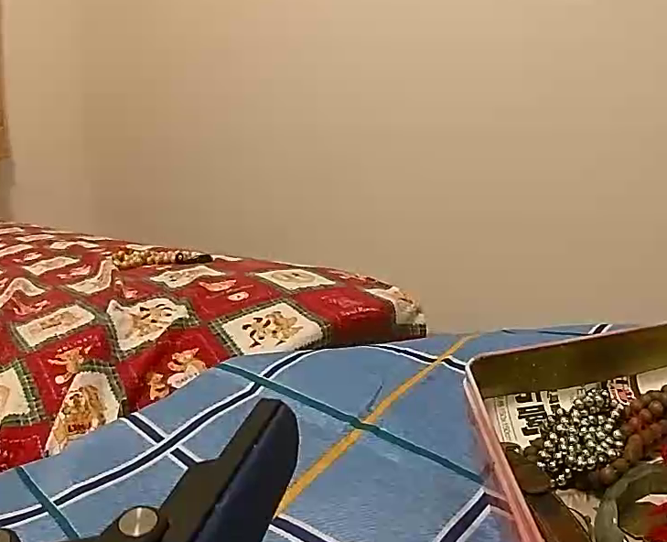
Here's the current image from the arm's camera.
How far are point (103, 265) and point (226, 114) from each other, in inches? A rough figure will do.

46 inches.

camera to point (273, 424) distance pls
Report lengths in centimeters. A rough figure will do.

11 centimeters.

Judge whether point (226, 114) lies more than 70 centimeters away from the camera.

Yes.

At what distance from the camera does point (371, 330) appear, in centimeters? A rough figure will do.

54 centimeters.

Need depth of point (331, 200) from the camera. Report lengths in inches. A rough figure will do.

64 inches.

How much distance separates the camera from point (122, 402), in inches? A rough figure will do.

14 inches.

